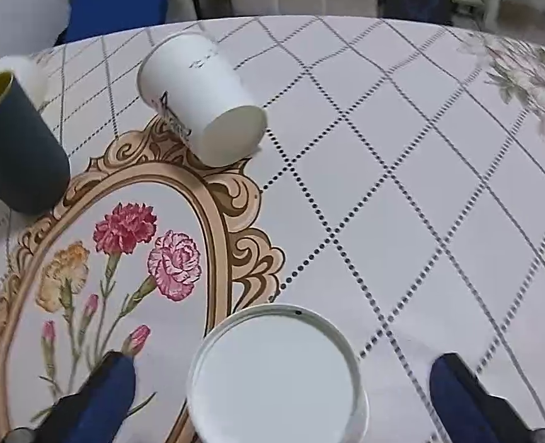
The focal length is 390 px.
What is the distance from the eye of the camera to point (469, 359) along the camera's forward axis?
0.134 metres

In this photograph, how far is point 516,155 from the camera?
18.5 cm

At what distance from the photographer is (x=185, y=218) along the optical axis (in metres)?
0.192

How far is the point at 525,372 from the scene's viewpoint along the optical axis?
0.414ft

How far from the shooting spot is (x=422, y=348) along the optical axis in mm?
140

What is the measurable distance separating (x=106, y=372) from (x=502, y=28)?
218.9cm

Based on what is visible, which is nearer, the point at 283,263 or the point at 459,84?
the point at 283,263

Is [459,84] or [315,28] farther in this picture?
[315,28]

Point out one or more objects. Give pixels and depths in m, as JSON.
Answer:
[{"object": "white cup", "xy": [204, 99], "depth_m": 0.183}]

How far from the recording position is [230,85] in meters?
0.188

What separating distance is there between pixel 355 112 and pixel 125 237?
5.75 inches

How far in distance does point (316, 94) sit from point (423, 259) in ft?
0.408

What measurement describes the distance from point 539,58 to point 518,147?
0.122 meters

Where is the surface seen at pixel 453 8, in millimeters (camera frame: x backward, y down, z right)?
(-1590, -1098, 905)

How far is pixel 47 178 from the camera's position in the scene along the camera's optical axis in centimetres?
20.6

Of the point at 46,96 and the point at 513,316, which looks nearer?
the point at 513,316

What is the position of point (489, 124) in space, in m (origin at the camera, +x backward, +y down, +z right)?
(-0.200, -0.060, 0.129)

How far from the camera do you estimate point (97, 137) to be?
0.242 metres
